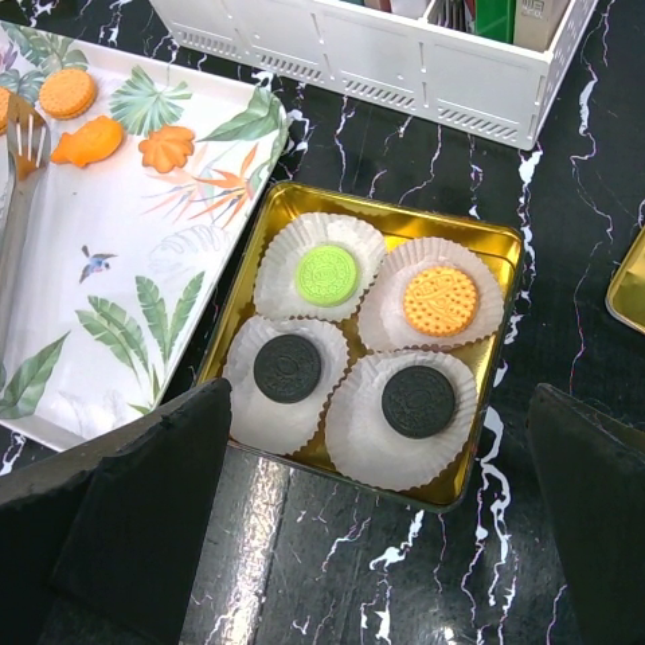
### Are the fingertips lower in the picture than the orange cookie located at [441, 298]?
Yes.

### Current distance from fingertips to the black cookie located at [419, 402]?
That's about 18.2 cm.

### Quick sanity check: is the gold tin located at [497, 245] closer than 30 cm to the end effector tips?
yes

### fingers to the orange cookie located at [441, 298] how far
Roughly 20.4 cm.

